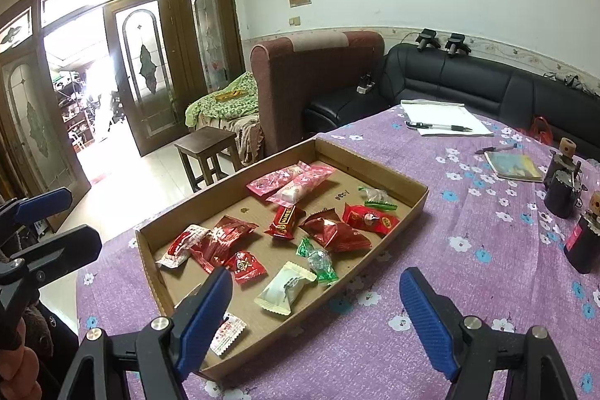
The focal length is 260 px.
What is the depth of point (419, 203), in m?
0.27
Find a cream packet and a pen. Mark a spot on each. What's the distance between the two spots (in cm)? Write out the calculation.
Cream packet: pixel (282, 291), depth ≈ 20.8 cm
Pen: pixel (409, 124), depth ≈ 50.8 cm
Difference in the image plane ≈ 33.3 cm
Depth difference = 50.8 - 20.8 = 30.0 cm
Straight-line distance = √(difference in the image plane² + depth difference²) = √(33.3² + 30.0²) = 44.8 cm
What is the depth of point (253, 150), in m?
1.63
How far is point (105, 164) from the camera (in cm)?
247.4
